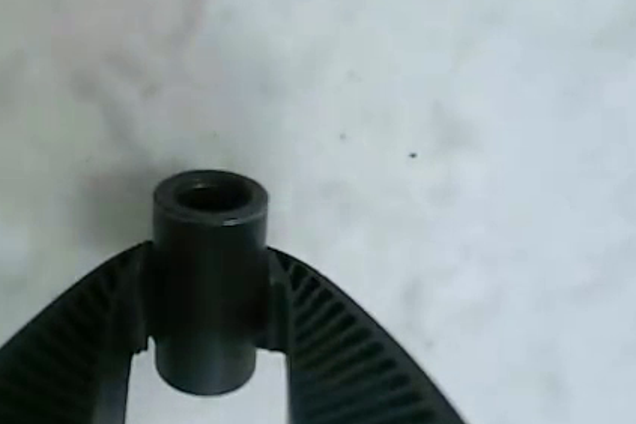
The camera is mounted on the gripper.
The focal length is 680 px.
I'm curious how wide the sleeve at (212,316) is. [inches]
approximately 0.8 inches

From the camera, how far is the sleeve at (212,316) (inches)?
approximately 4.5 inches

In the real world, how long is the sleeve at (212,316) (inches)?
approximately 1.6 inches

